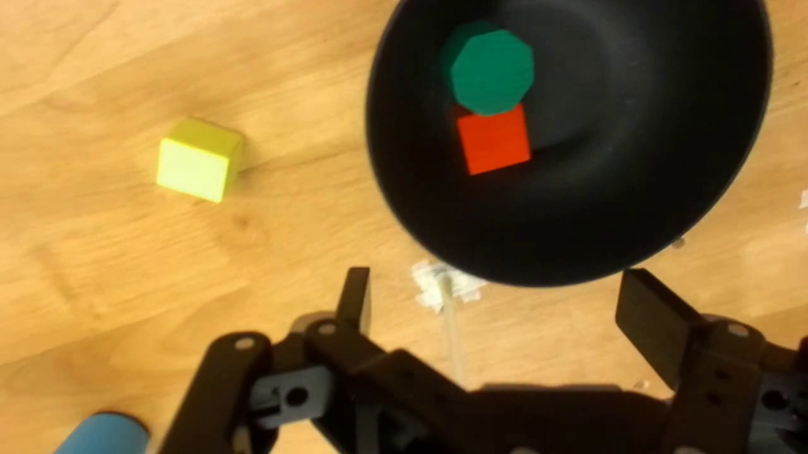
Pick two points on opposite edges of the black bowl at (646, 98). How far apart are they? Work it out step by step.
Actual size ~ 16.6 cm
Edge pixels: (368, 143), (753, 143)
Apparent size = 753 - 368 = 385 px
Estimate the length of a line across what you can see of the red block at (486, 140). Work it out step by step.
Actual size ~ 3.3 cm
Edge pixels: (463, 146), (526, 130)
Apparent size = sqrt((526 - 463)**2 + (146 - 130)**2) = 65 px
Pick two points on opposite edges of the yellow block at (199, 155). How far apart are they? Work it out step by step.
Actual size ~ 4.1 cm
Edge pixels: (188, 193), (209, 124)
Apparent size = sqrt((209 - 188)**2 + (193 - 124)**2) = 72 px
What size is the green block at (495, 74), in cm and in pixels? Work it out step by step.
Actual size ~ 4.5 cm
Edge pixels: (445, 44), (525, 92)
Apparent size = sqrt((525 - 445)**2 + (92 - 44)**2) = 93 px
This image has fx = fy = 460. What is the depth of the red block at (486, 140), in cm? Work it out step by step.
Distance from the camera = focal length * actual size / apparent size = 460 * 3.3 / 65 = 23.4 cm
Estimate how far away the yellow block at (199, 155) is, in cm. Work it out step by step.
Distance from the camera = focal length * actual size / apparent size = 460 * 4.1 / 72 = 26.2 cm
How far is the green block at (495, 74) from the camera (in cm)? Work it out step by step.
Distance from the camera = focal length * actual size / apparent size = 460 * 4.5 / 93 = 22.3 cm
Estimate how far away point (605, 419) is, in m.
0.087
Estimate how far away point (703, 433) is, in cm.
7.4
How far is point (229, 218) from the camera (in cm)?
29.7
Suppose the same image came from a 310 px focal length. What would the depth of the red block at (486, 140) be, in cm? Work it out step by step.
Distance from the camera = focal length * actual size / apparent size = 310 * 3.3 / 65 = 15.7 cm
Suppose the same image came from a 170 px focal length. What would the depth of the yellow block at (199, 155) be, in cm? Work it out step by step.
Distance from the camera = focal length * actual size / apparent size = 170 * 4.1 / 72 = 9.7 cm
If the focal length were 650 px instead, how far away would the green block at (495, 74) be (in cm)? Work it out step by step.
Distance from the camera = focal length * actual size / apparent size = 650 * 4.5 / 93 = 31.5 cm
